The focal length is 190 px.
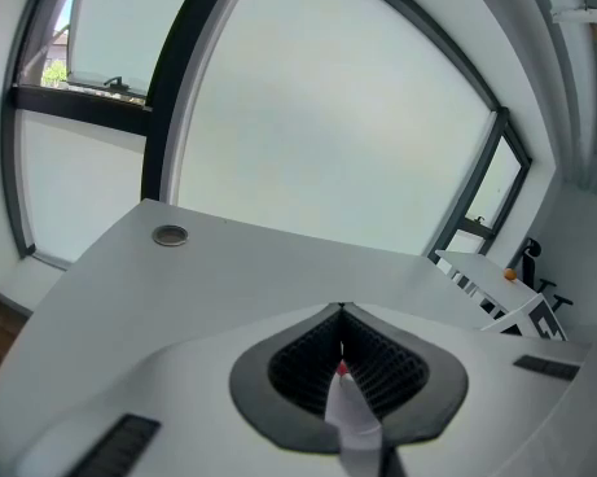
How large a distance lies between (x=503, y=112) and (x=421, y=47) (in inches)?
30.63

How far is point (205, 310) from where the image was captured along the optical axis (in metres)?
0.247

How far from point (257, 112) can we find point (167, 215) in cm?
47.5

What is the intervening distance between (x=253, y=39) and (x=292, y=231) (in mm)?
776

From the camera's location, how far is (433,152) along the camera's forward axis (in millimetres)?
809

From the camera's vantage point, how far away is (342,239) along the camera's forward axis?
99.3 centimetres

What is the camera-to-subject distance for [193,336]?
0.212 meters

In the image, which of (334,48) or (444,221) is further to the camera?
(444,221)

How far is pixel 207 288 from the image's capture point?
0.908 feet

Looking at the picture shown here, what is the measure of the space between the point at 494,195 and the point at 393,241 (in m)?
1.083

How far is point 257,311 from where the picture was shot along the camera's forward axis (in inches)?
10.71

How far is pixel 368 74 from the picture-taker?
0.571 metres

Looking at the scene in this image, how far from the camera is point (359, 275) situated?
1.370 ft

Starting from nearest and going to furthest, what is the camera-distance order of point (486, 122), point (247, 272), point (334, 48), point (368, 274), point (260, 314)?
point (260, 314)
point (247, 272)
point (368, 274)
point (334, 48)
point (486, 122)

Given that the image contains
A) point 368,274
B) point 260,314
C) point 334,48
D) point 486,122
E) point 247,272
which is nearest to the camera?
point 260,314

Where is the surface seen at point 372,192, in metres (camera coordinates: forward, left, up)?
(0.876, -0.354, 0.220)

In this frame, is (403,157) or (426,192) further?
(426,192)

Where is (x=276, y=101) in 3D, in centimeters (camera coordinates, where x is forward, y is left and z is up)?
(60.0, 9.8, 47.9)

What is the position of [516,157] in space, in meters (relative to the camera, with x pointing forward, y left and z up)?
(0.907, -1.792, 0.618)

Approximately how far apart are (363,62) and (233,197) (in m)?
0.750

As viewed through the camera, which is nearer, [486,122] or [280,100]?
[280,100]

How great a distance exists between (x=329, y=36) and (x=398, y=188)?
30.14 inches

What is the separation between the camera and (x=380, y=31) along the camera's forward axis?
18.43 inches
